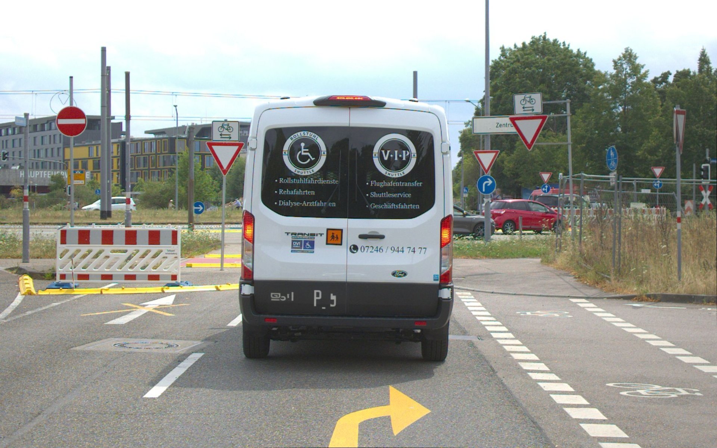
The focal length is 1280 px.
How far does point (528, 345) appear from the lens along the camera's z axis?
14483mm

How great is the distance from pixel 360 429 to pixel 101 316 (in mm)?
9152

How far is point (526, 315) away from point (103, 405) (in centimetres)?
959

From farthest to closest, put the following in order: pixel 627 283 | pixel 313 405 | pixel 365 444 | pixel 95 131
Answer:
1. pixel 95 131
2. pixel 627 283
3. pixel 313 405
4. pixel 365 444

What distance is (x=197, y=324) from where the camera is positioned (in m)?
16.2

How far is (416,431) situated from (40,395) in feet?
10.5

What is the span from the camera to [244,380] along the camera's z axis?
11098 millimetres

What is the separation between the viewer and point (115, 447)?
318 inches

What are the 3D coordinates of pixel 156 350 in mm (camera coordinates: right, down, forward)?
(-2105, 1372, 13510)

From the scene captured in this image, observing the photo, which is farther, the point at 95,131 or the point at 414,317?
the point at 95,131

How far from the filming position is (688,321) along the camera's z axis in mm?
17668

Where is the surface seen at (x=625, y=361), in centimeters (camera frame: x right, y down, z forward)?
(279, 146, 1324)

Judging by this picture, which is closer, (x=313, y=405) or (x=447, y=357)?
(x=313, y=405)

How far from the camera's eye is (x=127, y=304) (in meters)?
19.1

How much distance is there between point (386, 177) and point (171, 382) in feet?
8.40

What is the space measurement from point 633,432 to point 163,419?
3.33 metres

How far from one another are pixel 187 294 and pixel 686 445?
1374 cm

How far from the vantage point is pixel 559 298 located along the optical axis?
828 inches

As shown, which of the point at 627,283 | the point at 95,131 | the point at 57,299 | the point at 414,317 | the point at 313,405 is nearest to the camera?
the point at 313,405

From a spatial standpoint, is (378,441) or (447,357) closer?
(378,441)

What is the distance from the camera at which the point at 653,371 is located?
1247 centimetres

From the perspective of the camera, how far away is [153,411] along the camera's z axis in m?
9.47

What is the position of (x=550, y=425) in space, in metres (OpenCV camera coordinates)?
(1.38, 1.45, 9.10)
